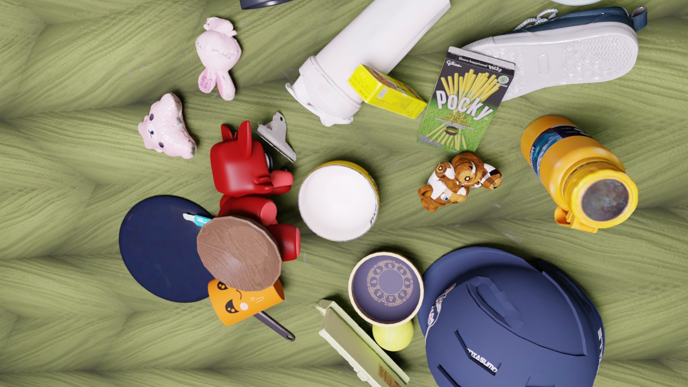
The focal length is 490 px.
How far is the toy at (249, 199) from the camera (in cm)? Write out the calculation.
Opposite edges: (222, 125), (294, 259)
True span parallel to the image plane ≈ 21.8 cm
Span in the image = √((294 − 222)² + (259 − 125)²) = 152 px
Depth = focal length × true span / span in the image = 490 × 21.8 / 152 = 70.3 cm
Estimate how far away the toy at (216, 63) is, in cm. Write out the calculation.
Opposite edges: (219, 17), (207, 93)
True span parallel to the image plane ≈ 10.8 cm
Span in the image = √((219 − 207)² + (93 − 17)²) = 77 px
Depth = focal length × true span / span in the image = 490 × 10.8 / 77 = 68.7 cm
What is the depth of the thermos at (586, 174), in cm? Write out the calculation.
Opposite edges: (552, 114), (608, 228)
True span parallel to the image plane ≈ 14.7 cm
Span in the image = √((608 − 552)² + (228 − 114)²) = 127 px
Depth = focal length × true span / span in the image = 490 × 14.7 / 127 = 56.7 cm
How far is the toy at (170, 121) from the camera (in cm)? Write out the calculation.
Opposite edges: (164, 94), (187, 159)
True span parallel to the image plane ≈ 10.4 cm
Span in the image = √((187 − 164)² + (159 − 94)²) = 69 px
Depth = focal length × true span / span in the image = 490 × 10.4 / 69 = 73.9 cm
